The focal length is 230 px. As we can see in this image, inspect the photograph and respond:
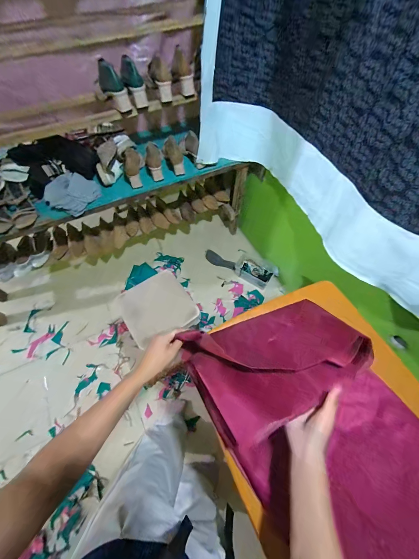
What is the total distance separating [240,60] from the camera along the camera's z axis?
0.866 meters

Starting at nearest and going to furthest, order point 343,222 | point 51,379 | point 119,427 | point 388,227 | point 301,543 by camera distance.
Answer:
point 301,543
point 388,227
point 343,222
point 119,427
point 51,379

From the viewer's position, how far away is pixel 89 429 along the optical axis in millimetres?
353

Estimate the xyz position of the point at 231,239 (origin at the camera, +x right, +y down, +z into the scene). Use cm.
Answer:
(16.4, -30.6, 174.0)

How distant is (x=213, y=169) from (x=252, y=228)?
51.9 centimetres

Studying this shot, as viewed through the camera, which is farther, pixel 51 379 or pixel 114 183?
pixel 51 379

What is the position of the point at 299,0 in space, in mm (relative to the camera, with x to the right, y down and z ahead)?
(272, -839, 690)

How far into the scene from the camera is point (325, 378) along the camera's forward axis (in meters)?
0.424

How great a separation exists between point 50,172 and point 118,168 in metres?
0.280

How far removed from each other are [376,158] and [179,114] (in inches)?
42.04

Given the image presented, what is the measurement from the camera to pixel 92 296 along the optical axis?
61.02 inches

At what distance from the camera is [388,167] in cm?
59.5

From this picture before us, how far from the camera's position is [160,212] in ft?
5.017

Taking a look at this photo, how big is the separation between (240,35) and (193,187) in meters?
0.813

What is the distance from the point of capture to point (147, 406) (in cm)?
117.9

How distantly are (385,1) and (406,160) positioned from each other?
353 mm

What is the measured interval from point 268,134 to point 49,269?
1.629 meters

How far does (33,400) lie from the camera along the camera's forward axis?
126.3 centimetres

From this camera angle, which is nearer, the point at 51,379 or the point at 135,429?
the point at 135,429

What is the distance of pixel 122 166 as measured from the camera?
3.472 ft

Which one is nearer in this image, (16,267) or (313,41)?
(313,41)

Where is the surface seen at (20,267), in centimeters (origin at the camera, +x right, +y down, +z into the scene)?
(-107.6, -6.6, 130.0)

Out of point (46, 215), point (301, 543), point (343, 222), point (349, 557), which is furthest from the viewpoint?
point (46, 215)
